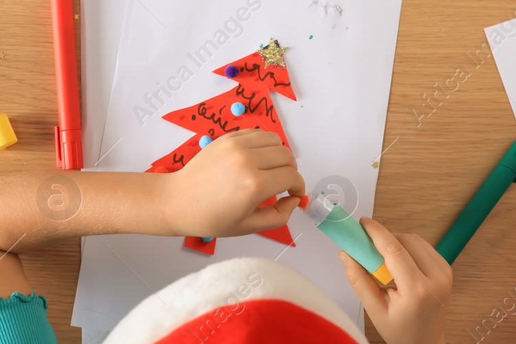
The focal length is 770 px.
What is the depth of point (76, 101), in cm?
57.5
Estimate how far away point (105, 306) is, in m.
0.57
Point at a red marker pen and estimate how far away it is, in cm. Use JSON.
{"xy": [65, 81], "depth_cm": 57.5}
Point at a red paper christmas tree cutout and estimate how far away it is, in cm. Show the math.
Location: (225, 121)
Edges: (185, 244), (272, 39)
Size in the image = sqrt((272 - 185)**2 + (244 - 39)**2) = 223 px
Actual size ~ 16.9 cm
Distance = focal length * actual size / size in the image = 770 * 16.9 / 223 = 58.4 cm
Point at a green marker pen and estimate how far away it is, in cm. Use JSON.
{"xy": [488, 197], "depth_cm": 56.4}
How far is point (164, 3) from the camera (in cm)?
59.2
